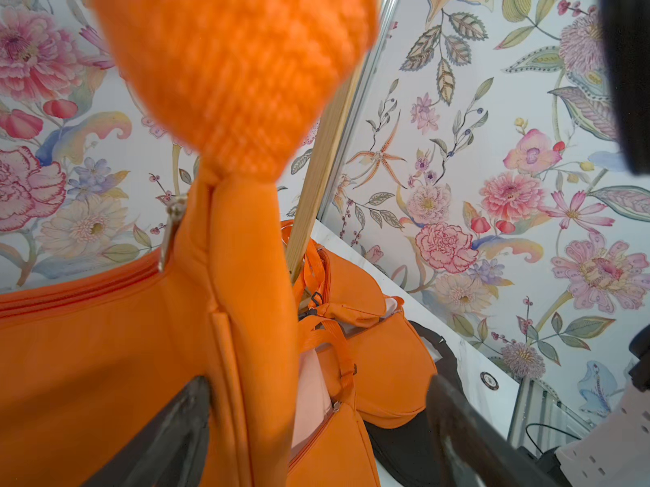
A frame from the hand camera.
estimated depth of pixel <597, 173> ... 54 cm
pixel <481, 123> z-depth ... 65 cm
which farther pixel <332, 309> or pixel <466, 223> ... Pixel <466, 223>
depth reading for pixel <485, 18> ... 60 cm
